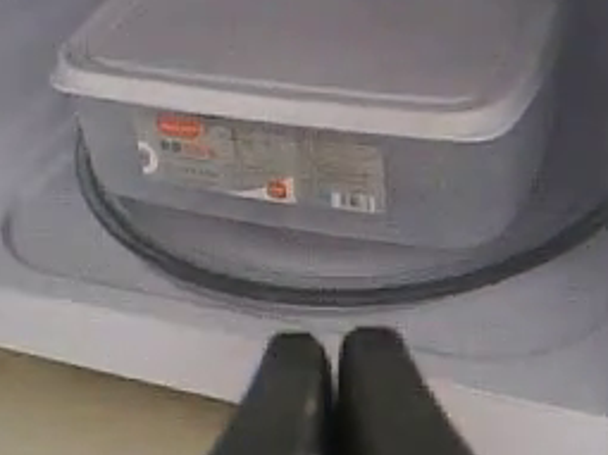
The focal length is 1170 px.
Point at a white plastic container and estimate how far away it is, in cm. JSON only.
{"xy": [299, 84], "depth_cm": 40.7}
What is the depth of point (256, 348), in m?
0.41
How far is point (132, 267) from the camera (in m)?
0.45
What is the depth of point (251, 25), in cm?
45.3
